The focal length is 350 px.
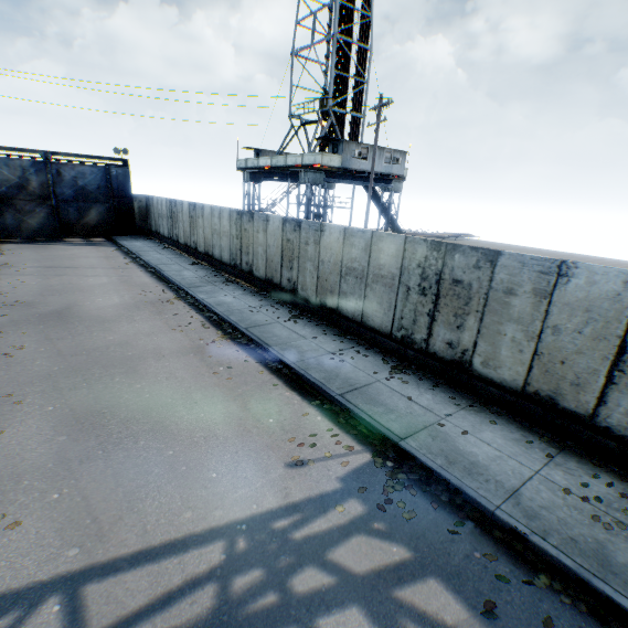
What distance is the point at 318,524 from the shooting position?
506 centimetres

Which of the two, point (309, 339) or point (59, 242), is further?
point (59, 242)

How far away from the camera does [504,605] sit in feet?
13.9

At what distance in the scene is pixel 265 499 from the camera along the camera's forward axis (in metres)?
5.41

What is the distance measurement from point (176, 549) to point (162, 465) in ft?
5.45

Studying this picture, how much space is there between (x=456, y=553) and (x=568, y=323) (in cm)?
471

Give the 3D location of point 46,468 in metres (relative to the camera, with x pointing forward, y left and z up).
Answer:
(5.62, 4.41, -2.55)

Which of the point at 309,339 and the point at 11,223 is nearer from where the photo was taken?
the point at 309,339

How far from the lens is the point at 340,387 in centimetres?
845

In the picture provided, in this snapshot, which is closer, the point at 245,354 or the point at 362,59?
the point at 245,354

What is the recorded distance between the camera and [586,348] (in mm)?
6685

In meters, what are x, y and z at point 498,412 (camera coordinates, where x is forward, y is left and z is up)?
(7.90, -4.09, -2.19)

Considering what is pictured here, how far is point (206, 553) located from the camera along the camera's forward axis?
4505 millimetres

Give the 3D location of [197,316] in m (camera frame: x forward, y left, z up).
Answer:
(13.04, 4.37, -0.09)

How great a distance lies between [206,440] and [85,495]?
2025mm

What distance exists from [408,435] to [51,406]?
7380 millimetres

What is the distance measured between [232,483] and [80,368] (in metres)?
5.76

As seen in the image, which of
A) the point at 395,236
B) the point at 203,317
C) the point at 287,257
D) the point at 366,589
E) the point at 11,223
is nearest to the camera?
the point at 366,589

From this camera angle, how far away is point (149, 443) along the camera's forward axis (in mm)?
6390

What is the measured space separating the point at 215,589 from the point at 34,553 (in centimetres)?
240

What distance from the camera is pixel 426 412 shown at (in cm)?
774

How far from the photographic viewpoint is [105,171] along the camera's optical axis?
2828 centimetres

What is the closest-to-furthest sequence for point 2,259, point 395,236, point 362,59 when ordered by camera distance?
point 395,236 < point 2,259 < point 362,59
